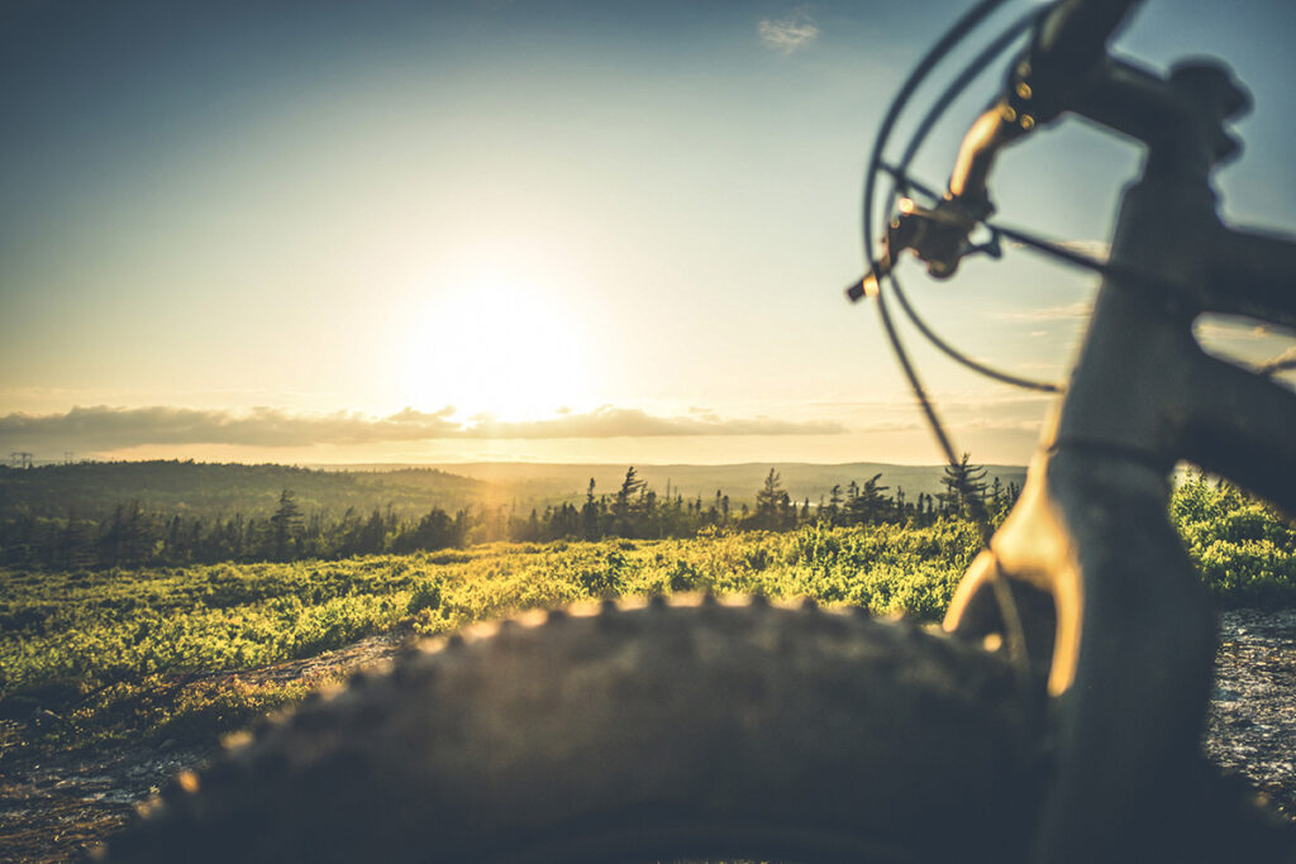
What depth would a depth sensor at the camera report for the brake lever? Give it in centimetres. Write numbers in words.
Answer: Forty-six centimetres
